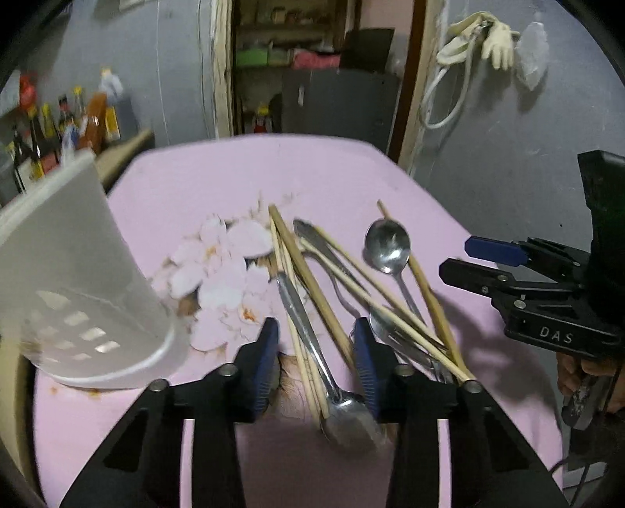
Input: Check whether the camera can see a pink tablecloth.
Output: yes
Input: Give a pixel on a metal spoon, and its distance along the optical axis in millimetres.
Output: [387, 246], 178mm
